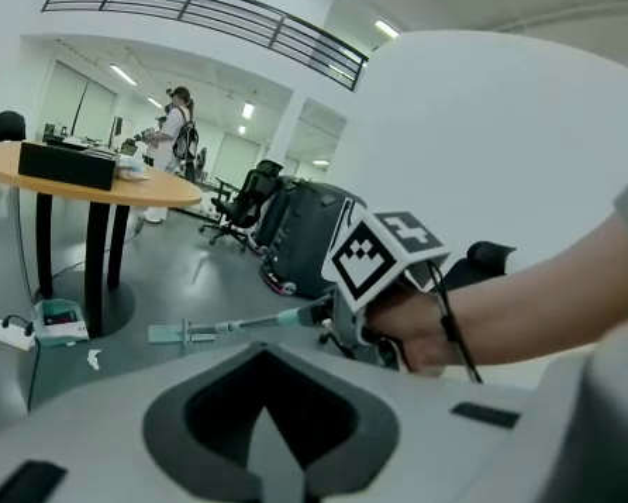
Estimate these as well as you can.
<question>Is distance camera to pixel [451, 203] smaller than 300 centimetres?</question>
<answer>Yes.</answer>
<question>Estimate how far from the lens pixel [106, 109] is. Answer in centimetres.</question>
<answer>Close to 303.6 centimetres.</answer>
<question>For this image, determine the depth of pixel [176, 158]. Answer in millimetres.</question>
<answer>The depth is 1762 millimetres.</answer>
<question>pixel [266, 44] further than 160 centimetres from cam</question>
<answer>Yes.</answer>
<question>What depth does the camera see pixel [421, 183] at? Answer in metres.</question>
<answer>1.682 metres.</answer>
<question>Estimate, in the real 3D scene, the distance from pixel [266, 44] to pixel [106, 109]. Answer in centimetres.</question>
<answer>Approximately 453.1 centimetres.</answer>
